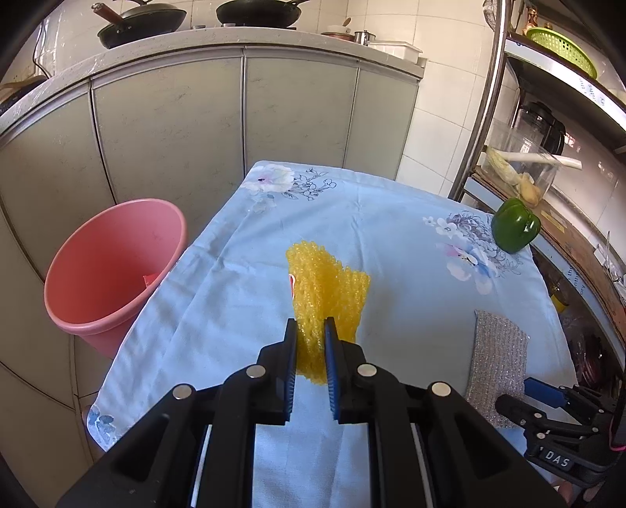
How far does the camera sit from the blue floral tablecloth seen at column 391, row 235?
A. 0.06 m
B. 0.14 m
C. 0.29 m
C. 0.29 m
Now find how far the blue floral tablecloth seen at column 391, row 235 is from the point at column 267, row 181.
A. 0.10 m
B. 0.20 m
B. 0.20 m
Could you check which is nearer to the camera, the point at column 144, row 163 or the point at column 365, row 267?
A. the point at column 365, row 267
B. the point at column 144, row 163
A. the point at column 365, row 267
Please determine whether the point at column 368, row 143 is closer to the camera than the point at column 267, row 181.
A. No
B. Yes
A. No
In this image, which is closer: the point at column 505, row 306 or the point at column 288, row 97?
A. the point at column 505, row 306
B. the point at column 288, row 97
A. the point at column 505, row 306
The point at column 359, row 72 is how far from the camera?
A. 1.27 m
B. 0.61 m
B. 0.61 m
